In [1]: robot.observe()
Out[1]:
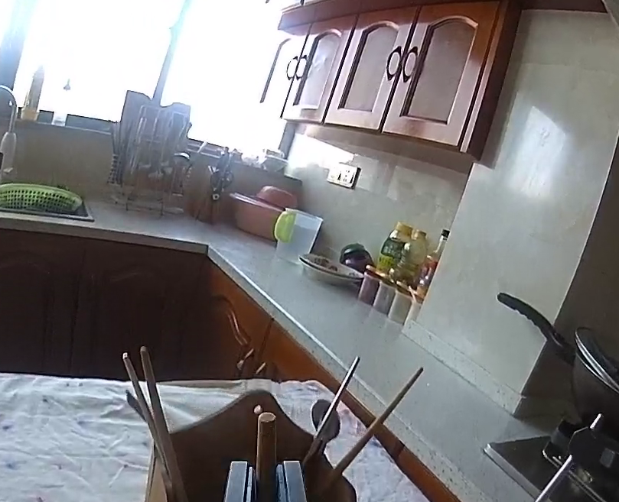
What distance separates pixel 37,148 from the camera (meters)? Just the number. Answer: 1.51
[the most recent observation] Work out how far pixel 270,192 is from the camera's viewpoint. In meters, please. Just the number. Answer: 1.86
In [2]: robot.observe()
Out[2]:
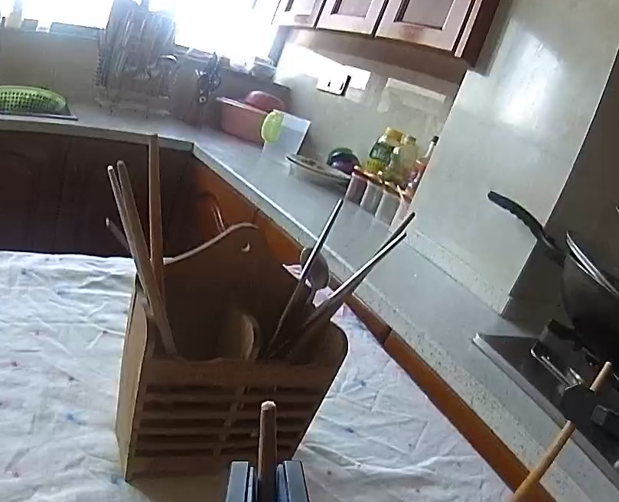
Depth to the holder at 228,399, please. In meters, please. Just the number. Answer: 0.31
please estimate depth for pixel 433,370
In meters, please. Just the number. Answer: 0.61
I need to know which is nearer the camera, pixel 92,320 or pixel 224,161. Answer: pixel 92,320
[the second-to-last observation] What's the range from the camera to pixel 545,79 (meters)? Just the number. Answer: 0.92
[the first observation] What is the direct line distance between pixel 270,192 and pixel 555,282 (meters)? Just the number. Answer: 1.24
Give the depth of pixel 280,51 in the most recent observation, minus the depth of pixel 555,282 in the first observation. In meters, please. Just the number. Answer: 1.28
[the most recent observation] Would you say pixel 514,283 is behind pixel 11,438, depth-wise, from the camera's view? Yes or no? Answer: Yes.
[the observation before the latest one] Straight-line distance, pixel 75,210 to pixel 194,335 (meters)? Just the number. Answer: 0.54
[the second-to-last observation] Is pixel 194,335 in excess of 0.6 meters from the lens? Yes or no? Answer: Yes.
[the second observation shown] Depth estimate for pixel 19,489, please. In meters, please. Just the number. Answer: 0.25
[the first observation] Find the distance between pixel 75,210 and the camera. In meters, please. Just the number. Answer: 1.33
